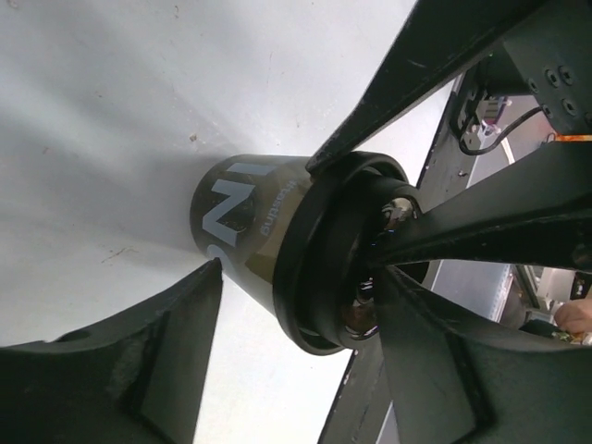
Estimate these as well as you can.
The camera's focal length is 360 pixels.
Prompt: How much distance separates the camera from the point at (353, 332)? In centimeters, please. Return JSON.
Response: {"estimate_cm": 14.9}

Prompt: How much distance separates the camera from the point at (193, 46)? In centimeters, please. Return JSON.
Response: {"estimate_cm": 18.8}

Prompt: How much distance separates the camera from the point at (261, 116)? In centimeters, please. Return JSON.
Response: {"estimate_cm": 22.7}

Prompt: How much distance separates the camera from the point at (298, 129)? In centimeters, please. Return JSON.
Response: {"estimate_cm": 25.2}

